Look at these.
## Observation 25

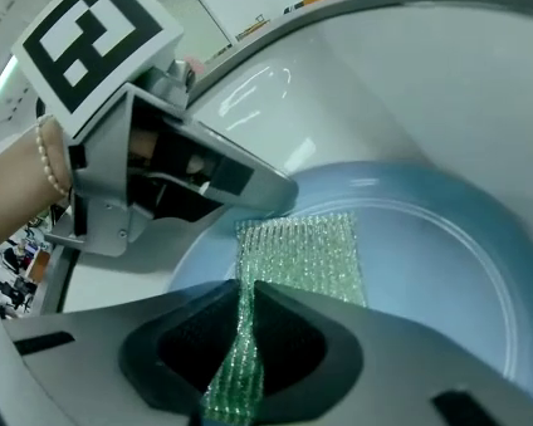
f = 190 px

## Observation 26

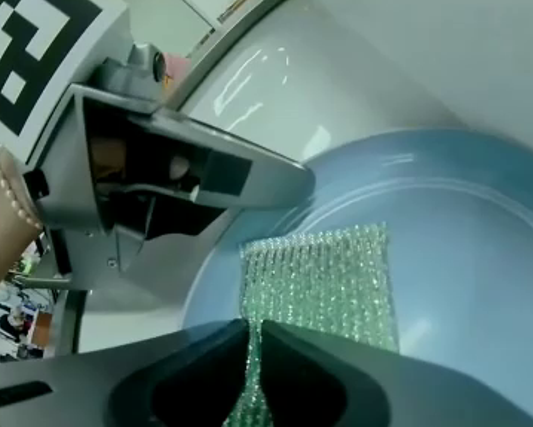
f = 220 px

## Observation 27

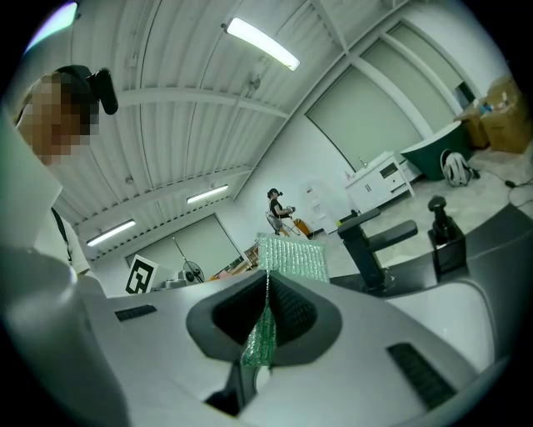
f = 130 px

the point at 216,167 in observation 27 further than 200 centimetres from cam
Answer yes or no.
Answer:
Yes
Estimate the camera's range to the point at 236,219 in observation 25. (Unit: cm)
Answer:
14.1 centimetres
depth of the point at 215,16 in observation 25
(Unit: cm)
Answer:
252.7 centimetres
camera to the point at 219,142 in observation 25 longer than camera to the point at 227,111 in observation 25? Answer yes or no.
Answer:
No
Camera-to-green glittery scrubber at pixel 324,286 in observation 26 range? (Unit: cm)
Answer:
11.8 centimetres
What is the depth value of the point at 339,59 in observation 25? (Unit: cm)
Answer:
14.0 centimetres
